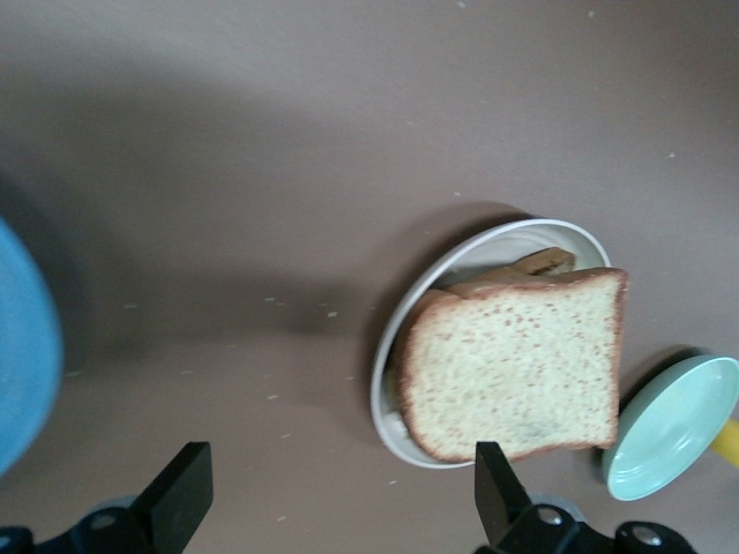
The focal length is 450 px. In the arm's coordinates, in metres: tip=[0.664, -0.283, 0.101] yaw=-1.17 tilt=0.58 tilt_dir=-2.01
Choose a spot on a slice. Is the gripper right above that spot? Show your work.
Slice: at (509, 360)
Going straight down, the gripper lands at: (279, 312)
Offset right in the image ≈ 0.120 m
Offset up in the image ≈ -0.037 m
Image right, in the arm's axes = (cos(yaw), sin(yaw)) = (cos(-1.17), sin(-1.17)) = (0.390, -0.921)
Image up, in the arm's axes = (-sin(yaw), cos(yaw)) = (0.921, 0.390)
Move = offset right * image right + offset up * image up = 0.120 * (0.390, -0.921) + (-0.037) * (0.921, 0.390) = (0.013, -0.125) m
New position = tip + move = (0.664, -0.283) + (0.013, -0.125) = (0.677, -0.408) m
Distance to move = sqrt(0.013^2 + (-0.125)^2) = 0.126 m
Lined up (within 0.02 m)? 0.126 >= 0.02, so no
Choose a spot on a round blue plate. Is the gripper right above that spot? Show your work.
Round blue plate: at (31, 346)
Going straight down, the gripper lands at: (279, 312)
Offset right in the image ≈ -0.106 m
Offset up in the image ≈ 0.025 m, ignoring height (the point only appears below the landing spot because of the viewpoint)
Image right, in the arm's axes = (cos(yaw), sin(yaw)) = (cos(-1.17), sin(-1.17)) = (0.390, -0.921)
Image up, in the arm's axes = (-sin(yaw), cos(yaw)) = (0.921, 0.390)
Move = offset right * image right + offset up * image up = -0.106 * (0.390, -0.921) + 0.025 * (0.921, 0.390) = (-0.018, 0.107) m
New position = tip + move = (0.664, -0.283) + (-0.018, 0.107) = (0.646, -0.176) m
Distance to move = sqrt((-0.018)^2 + 0.107^2) = 0.109 m
Lined up (within 0.02 m)? 0.109 >= 0.02, so no
